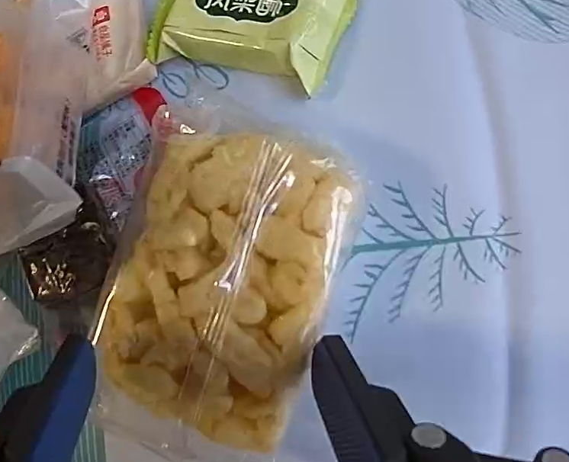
| the surface at (58, 118) depth value | 13cm. |
| distance from the surface at (561, 420) to the surface at (314, 181) | 11cm. |
| camera-nearest of the surface at (129, 279) and the surface at (4, 245) | The surface at (4, 245). |
| 3D dist the surface at (442, 258) to the surface at (4, 245) | 13cm. |
| distance from camera to the surface at (442, 258) | 14cm. |
| the surface at (314, 181) depth (from camera) | 12cm. |
| measured depth of the surface at (200, 208) | 12cm. |
| depth at the surface at (561, 420) | 12cm. |
